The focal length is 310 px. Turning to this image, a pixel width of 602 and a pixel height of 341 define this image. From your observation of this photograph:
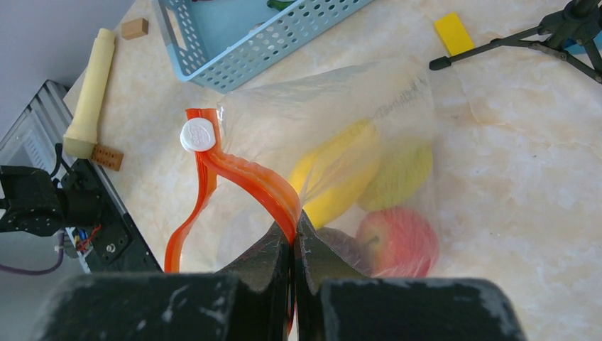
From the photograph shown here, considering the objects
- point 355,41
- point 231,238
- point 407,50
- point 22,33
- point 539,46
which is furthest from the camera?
point 22,33

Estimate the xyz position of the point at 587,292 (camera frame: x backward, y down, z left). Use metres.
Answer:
(-0.288, 0.113, -0.271)

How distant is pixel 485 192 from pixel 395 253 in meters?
0.118

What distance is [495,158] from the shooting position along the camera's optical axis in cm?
32.7

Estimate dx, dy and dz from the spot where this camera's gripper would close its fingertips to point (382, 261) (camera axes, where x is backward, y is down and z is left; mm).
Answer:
(-203, 81, -97)

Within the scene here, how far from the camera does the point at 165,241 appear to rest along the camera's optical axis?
18.56 inches

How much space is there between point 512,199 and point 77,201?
0.592 meters

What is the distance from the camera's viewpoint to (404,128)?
14.67 inches

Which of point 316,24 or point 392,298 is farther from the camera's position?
point 316,24

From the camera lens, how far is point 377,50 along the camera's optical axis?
386mm

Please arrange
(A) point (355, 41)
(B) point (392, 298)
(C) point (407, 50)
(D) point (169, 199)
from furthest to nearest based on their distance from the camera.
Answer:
(D) point (169, 199) → (A) point (355, 41) → (C) point (407, 50) → (B) point (392, 298)

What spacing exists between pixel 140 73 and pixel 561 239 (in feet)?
2.070

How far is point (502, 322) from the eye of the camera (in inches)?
1.21

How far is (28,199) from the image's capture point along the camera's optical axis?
403 mm

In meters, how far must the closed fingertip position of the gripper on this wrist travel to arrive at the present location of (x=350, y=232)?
0.212

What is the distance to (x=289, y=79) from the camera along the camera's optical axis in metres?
0.425

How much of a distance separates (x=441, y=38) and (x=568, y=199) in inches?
8.42

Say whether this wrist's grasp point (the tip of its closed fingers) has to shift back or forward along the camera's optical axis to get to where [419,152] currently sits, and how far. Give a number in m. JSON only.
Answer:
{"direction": "forward", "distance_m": 0.211}

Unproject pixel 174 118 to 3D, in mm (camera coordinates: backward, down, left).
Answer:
(-493, -88, 205)

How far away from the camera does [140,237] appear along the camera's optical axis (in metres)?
0.490

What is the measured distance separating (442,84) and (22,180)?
55.7cm

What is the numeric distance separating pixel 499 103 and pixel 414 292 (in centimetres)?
37.2

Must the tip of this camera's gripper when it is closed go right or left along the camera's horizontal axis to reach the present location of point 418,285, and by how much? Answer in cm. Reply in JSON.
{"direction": "right", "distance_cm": 1.7}

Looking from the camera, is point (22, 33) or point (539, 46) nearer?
point (539, 46)

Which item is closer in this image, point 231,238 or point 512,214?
point 512,214

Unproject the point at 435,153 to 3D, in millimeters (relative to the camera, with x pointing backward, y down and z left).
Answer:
(-349, -22, -153)

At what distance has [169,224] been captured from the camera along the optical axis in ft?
1.549
